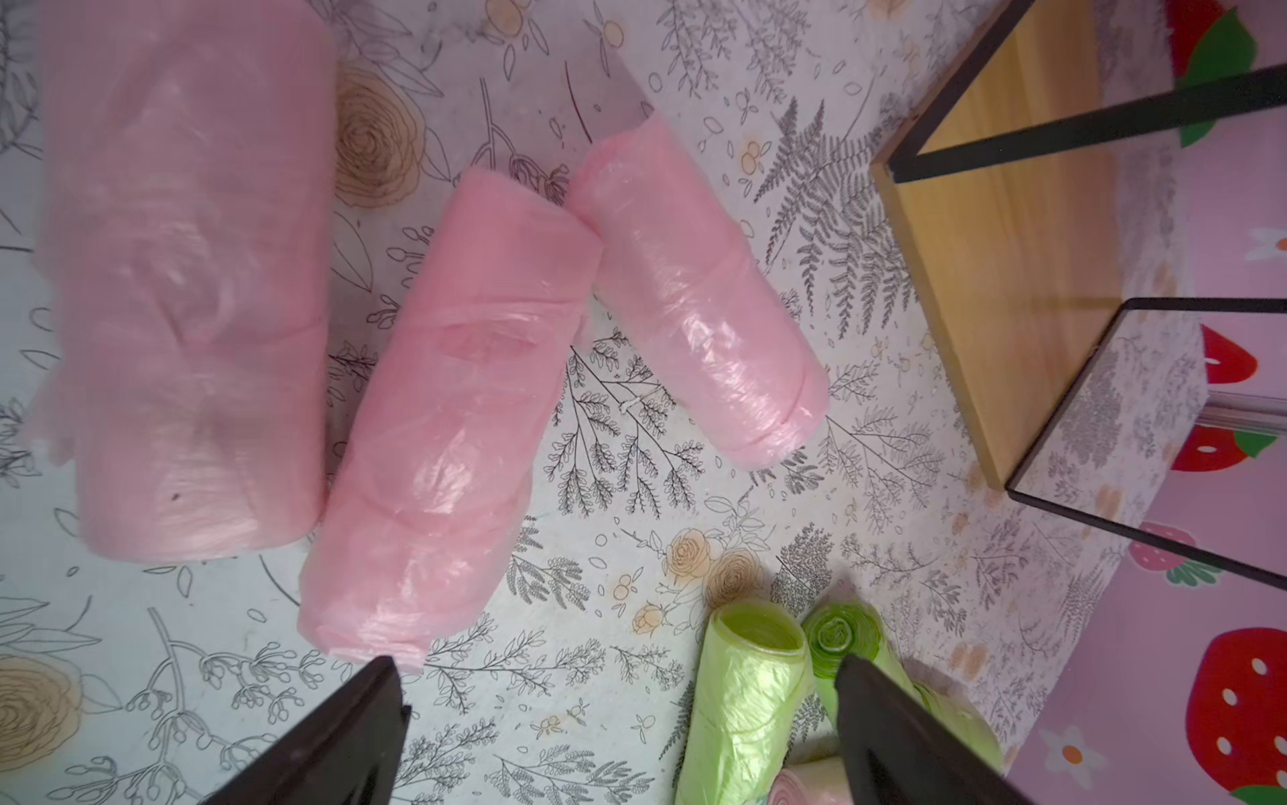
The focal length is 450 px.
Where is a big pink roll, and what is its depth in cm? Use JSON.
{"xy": [708, 325], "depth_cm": 16.3}
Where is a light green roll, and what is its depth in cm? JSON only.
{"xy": [842, 627], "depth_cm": 28.1}
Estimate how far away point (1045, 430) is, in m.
0.366
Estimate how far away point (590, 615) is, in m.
0.224
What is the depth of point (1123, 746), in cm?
52.1
